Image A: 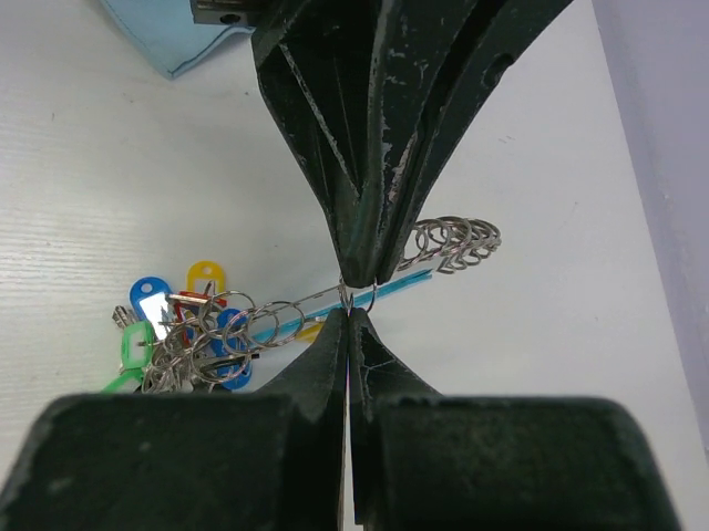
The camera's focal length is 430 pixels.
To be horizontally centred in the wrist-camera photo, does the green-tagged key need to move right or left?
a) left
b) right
b
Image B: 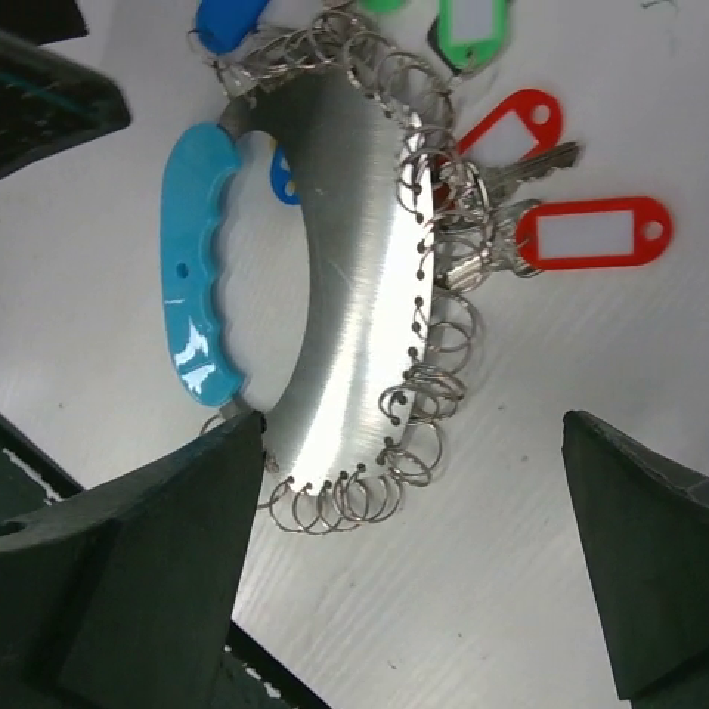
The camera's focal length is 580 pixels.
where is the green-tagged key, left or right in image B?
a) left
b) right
b
